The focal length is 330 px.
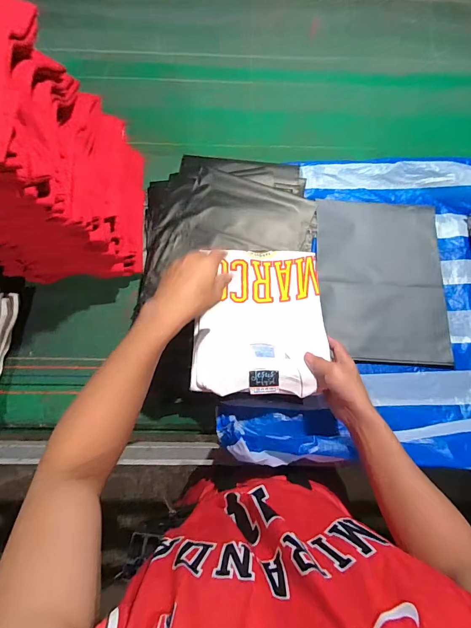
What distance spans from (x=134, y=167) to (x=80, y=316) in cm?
31.1

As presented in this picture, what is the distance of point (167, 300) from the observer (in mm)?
403

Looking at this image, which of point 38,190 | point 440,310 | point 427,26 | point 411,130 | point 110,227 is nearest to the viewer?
point 38,190

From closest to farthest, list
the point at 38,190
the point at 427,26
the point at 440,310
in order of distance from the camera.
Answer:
the point at 38,190
the point at 440,310
the point at 427,26

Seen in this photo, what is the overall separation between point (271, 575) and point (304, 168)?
2.321 feet

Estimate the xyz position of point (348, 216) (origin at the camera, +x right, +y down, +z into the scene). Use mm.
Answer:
(234, -202, 692)

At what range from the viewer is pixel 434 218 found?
71.8cm

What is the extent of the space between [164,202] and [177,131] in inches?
8.57

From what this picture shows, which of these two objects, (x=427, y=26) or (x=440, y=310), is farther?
(x=427, y=26)

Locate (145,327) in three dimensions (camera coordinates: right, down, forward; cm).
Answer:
(-10.6, 1.6, 39.2)

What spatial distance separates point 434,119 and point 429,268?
0.371m

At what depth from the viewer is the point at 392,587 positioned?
0.867 ft

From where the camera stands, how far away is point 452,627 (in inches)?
8.76

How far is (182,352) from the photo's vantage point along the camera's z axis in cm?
60.2

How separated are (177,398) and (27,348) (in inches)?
11.80

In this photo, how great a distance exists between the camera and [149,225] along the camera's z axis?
2.274 ft

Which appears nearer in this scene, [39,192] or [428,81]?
[39,192]

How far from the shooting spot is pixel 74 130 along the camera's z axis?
0.497 meters

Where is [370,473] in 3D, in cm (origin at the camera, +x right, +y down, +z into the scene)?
(19.1, 22.5, 47.2)

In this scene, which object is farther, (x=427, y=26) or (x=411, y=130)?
(x=427, y=26)

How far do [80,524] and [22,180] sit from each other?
0.354 metres

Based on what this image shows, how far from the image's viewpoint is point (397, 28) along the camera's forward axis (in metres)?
0.850

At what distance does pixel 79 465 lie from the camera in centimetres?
36.0
